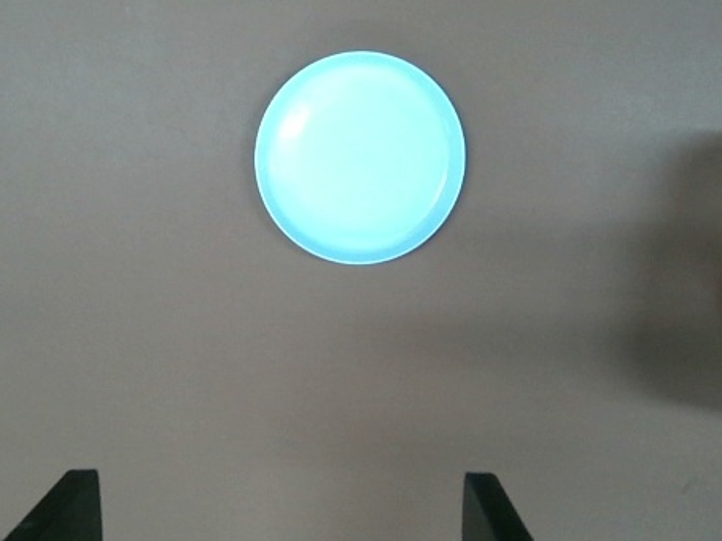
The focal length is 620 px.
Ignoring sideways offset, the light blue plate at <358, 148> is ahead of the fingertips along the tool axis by 39.9 cm.
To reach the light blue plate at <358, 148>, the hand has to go right.
